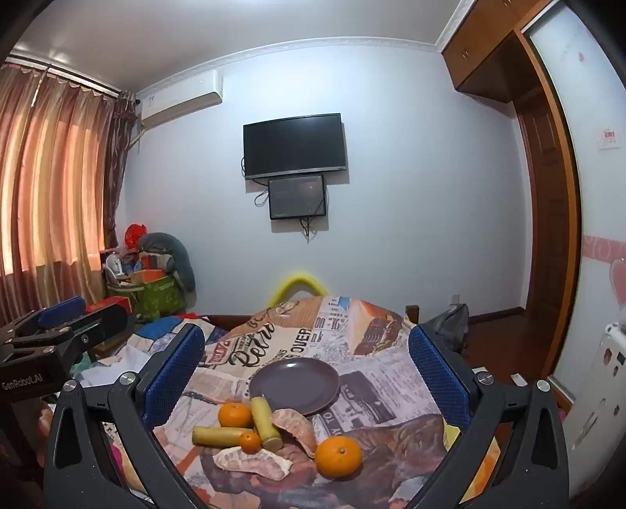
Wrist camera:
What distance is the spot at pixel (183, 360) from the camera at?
0.09 metres.

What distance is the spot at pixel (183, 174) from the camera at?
1.75 metres.

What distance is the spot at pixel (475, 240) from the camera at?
1.60 metres.

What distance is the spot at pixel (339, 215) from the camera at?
1.68 metres.

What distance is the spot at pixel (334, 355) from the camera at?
0.61 metres.

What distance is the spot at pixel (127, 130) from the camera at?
1.63 metres.

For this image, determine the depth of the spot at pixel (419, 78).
Maybe 1.41 metres.

